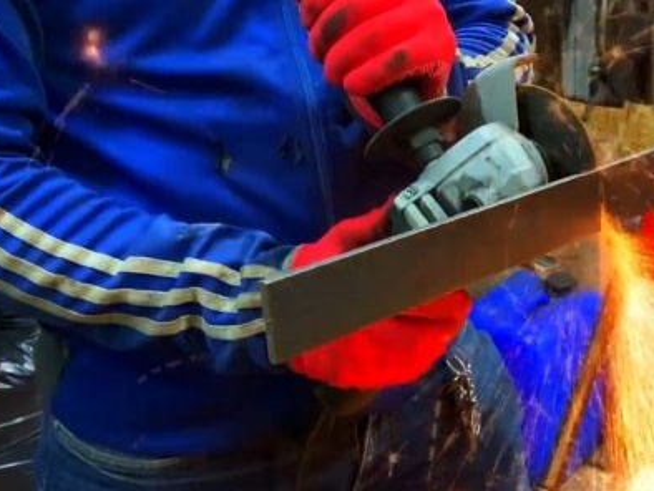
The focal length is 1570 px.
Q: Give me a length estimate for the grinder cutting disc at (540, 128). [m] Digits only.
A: 0.106
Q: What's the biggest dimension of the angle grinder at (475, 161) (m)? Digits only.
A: 0.293
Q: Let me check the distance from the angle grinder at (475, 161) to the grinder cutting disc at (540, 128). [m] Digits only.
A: 0.084
